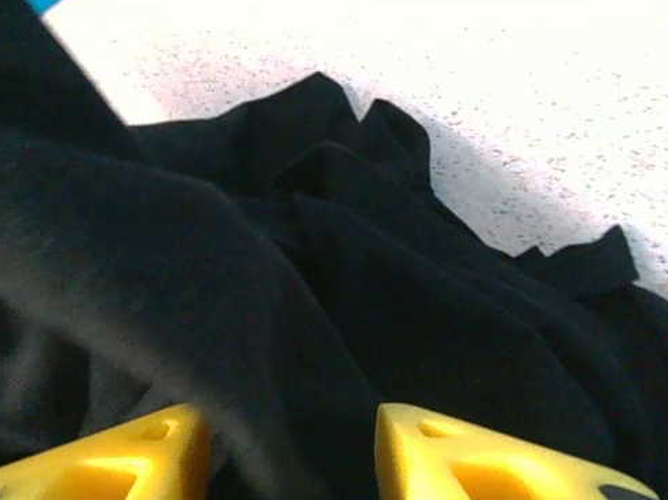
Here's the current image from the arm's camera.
What's the camera depth reading for the black cloth located at 63,272, in cm? 8.0
hmm, the black cloth located at 63,272... left of my hand or right? left
How far vertically does the black cloth located at 63,272 sit from the gripper's forward line, in the gripper's own frame, in cm? Use signs: + is down. -3.1
